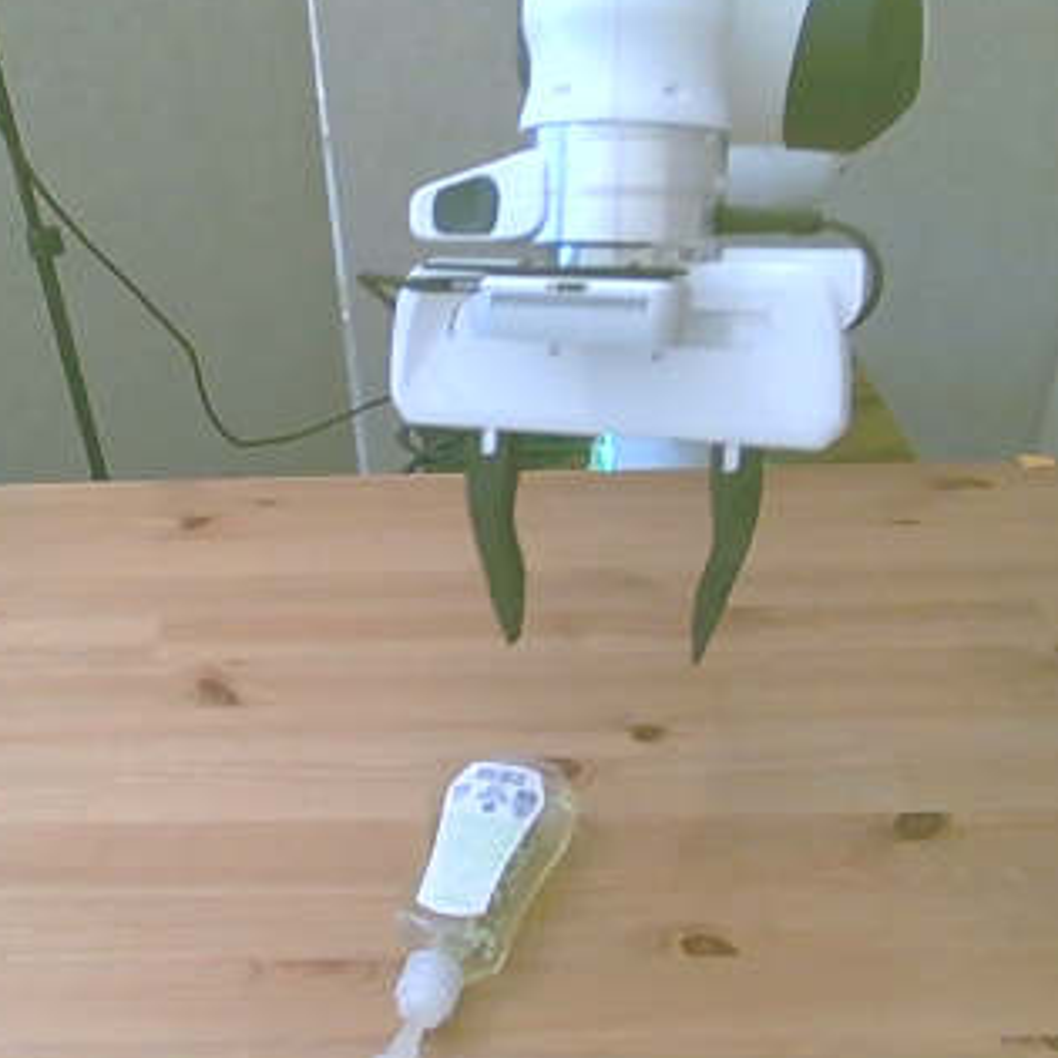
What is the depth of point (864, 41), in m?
0.566
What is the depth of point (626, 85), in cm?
51.4
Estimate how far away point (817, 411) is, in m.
0.535
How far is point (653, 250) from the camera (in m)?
0.541
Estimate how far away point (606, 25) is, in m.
0.510
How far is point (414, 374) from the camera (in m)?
0.592
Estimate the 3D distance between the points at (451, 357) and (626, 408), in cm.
8.2
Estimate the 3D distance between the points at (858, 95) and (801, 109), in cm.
2.5
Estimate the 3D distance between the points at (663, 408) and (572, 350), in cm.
4.6
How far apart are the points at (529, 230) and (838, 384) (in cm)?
14.0
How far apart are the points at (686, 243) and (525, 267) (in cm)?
6.9
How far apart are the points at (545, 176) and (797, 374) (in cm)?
12.9
